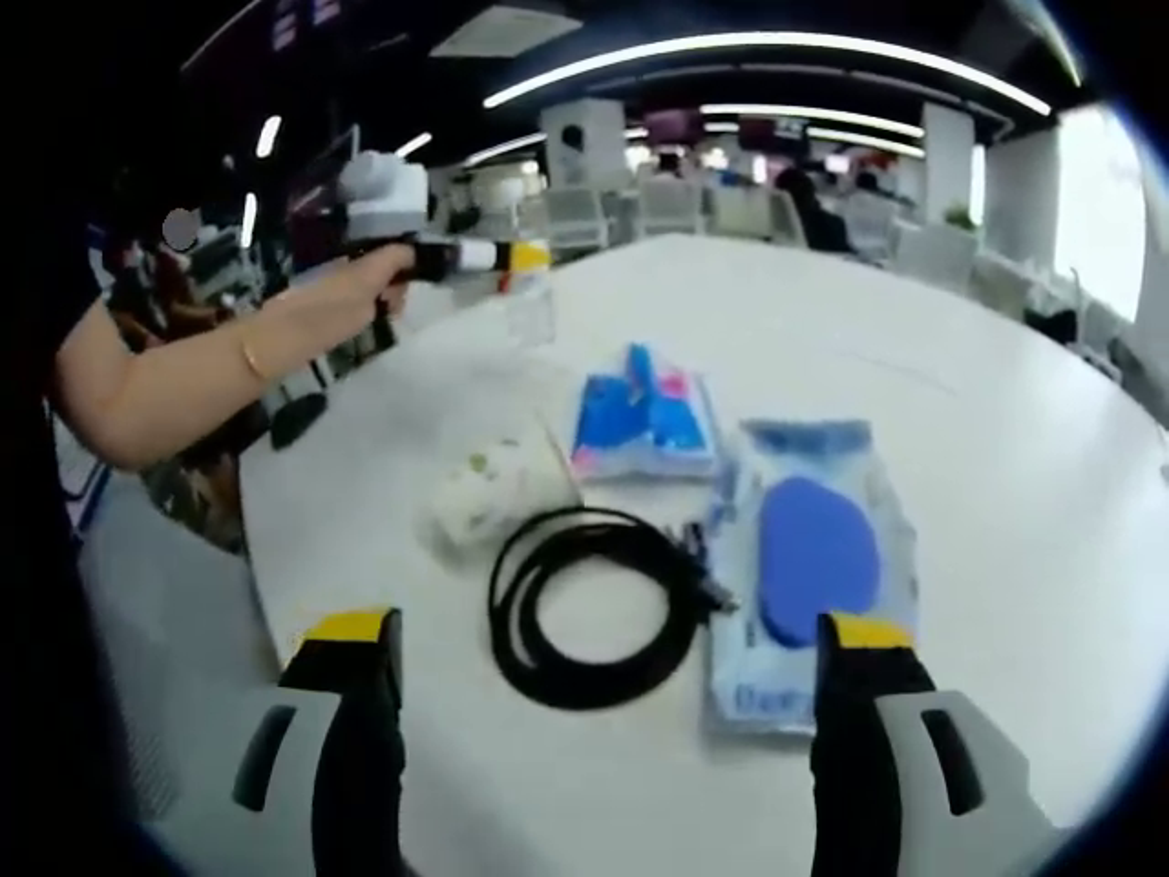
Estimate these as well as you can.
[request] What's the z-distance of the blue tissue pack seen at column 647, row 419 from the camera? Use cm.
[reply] 26.8cm
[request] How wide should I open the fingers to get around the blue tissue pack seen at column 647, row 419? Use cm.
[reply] 10.9cm
